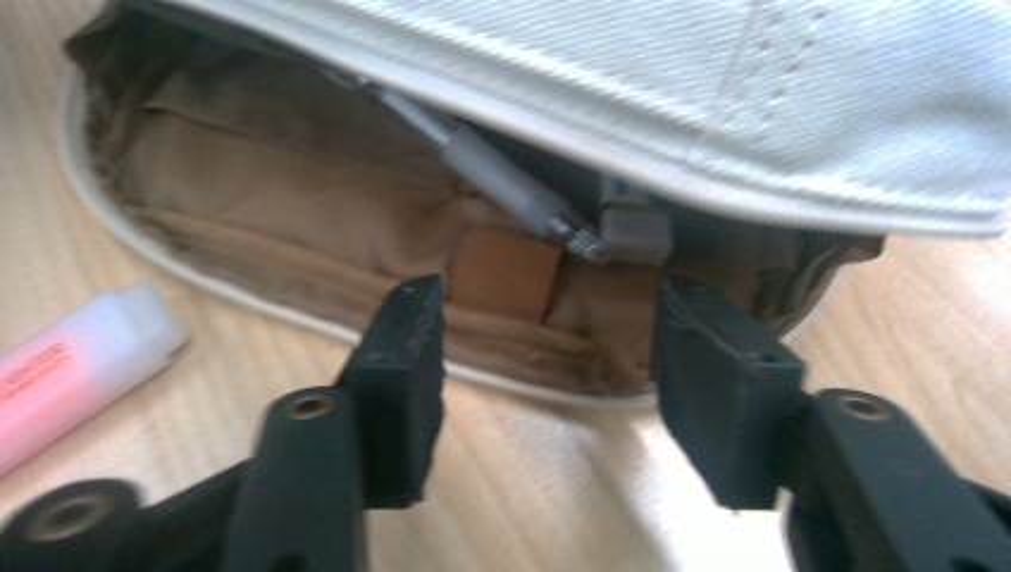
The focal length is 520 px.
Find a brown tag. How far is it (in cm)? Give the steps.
Position in the image: (506, 272)
Edge pixels: (452, 260), (552, 285)
Apparent size = √((552 - 452)² + (285 - 260)²) = 103 px
True size ≈ 2.6 cm
Distance from the camera = focal length × true size / apparent size = 520 × 2.6 / 103 = 13.1 cm
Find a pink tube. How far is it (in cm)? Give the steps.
Position in the image: (72, 368)
Edge pixels: (44, 332), (97, 411)
Apparent size = √((97 - 44)² + (411 - 332)²) = 95 px
True size ≈ 2.3 cm
Distance from the camera = focal length × true size / apparent size = 520 × 2.3 / 95 = 12.6 cm
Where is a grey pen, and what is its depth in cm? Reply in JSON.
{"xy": [501, 179], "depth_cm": 14.0}
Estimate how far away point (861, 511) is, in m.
0.05
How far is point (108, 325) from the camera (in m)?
0.13
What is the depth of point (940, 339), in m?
0.14
